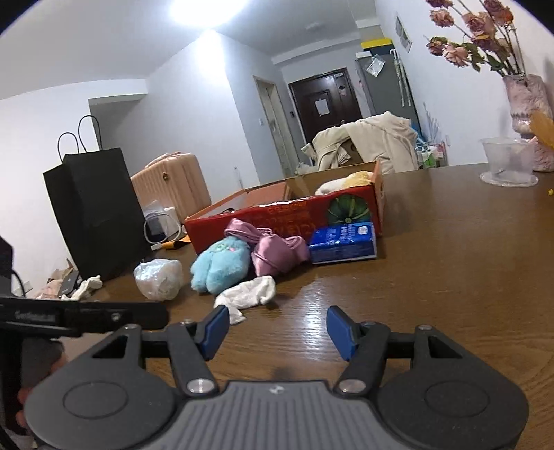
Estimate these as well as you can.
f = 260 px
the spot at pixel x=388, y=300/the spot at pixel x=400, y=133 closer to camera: The spot at pixel x=388, y=300
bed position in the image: Not visible
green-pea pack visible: N
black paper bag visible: Y
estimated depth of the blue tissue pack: 0.27 meters
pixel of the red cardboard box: x=277, y=222
